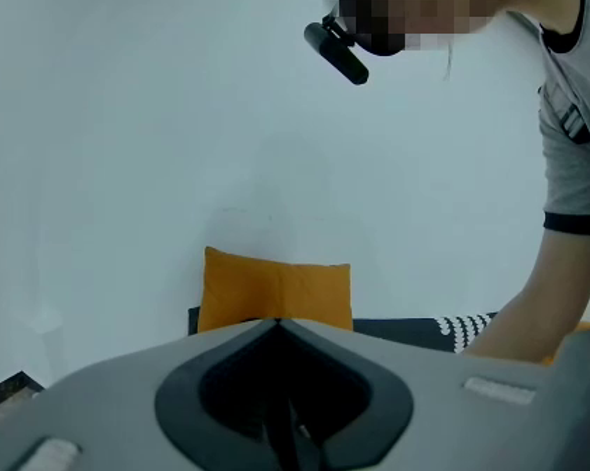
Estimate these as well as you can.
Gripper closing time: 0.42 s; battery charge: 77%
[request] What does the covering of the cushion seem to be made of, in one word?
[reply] Fabric
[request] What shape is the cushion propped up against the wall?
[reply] It is roughly rectangular.
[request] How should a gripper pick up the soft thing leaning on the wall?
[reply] Pinch a top corner or edge firmly and lift, since it is soft and will give.
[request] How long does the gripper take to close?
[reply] 0.42 s
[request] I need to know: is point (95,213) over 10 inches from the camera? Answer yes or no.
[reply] yes
